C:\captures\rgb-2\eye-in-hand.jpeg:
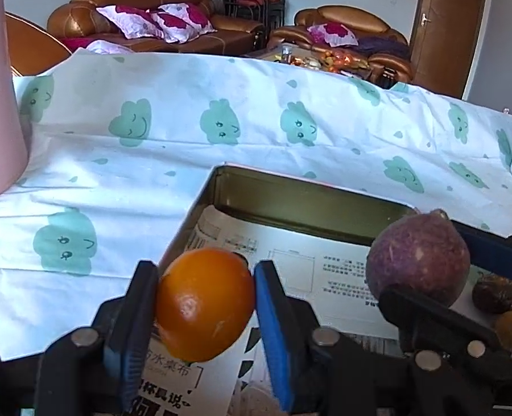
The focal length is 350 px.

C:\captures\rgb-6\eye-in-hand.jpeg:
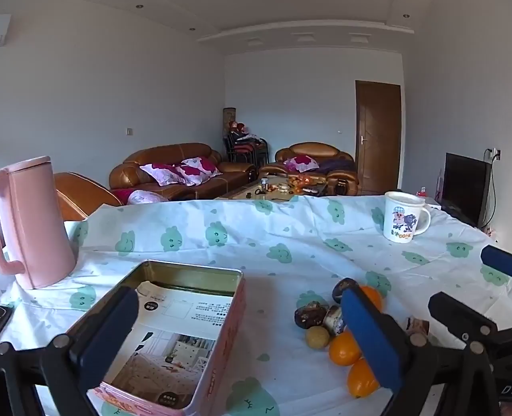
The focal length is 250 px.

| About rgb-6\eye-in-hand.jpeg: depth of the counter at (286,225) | 52.1 cm |
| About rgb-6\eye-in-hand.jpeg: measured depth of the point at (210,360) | 16.4 cm |
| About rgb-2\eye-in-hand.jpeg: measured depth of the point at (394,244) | 13.9 cm |
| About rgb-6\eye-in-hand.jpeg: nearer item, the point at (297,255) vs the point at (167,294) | the point at (167,294) |
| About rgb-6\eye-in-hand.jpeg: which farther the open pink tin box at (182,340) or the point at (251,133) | the point at (251,133) |
